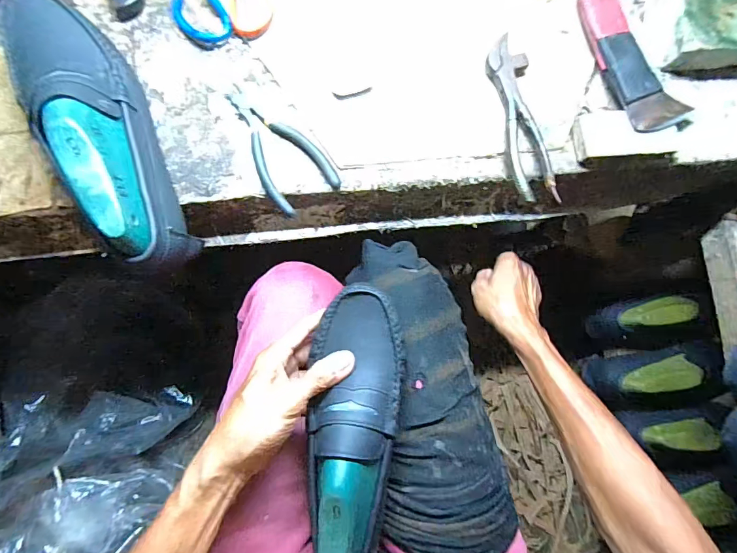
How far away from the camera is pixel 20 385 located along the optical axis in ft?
2.580

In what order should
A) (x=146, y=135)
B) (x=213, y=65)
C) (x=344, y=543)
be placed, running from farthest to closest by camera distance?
(x=213, y=65)
(x=146, y=135)
(x=344, y=543)

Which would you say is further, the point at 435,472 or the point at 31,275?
the point at 31,275

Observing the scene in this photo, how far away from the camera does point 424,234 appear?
107.9 centimetres

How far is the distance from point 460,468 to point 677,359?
1.682 ft

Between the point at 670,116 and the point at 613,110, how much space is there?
0.190 feet

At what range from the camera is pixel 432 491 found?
1.304ft

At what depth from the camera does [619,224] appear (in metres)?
0.718

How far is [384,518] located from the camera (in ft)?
1.338

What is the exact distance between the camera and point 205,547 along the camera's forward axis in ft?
1.060

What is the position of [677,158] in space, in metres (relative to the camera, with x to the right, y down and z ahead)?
(0.342, -0.131, 0.443)

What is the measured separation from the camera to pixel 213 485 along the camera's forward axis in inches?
12.71

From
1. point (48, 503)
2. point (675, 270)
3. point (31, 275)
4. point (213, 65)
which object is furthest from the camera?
point (31, 275)

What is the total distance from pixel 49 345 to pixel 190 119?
27.19 inches

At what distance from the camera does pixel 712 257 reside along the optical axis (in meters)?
0.561

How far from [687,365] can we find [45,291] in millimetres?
1204

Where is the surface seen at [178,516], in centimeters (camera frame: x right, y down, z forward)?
(-14.7, 18.6, 30.9)

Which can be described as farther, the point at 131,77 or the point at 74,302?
the point at 74,302

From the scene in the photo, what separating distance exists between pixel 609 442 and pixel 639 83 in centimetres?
37.3

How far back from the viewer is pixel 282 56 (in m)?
0.430

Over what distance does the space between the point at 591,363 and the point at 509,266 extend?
0.376 meters

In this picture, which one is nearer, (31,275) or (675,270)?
(675,270)

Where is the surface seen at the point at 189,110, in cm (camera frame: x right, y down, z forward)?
(-18.6, -17.3, 41.7)
